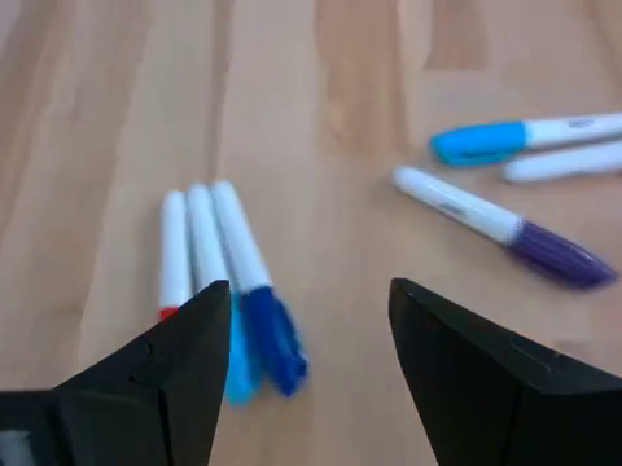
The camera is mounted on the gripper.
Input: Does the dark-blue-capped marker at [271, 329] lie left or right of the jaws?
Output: Left
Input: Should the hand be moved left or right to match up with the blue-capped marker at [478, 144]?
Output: Right
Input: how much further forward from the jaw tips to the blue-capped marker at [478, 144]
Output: 8.0 cm
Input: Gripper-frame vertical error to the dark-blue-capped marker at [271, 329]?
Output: Down by 2.8 cm
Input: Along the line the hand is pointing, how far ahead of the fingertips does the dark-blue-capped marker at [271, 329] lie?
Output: 3.0 cm
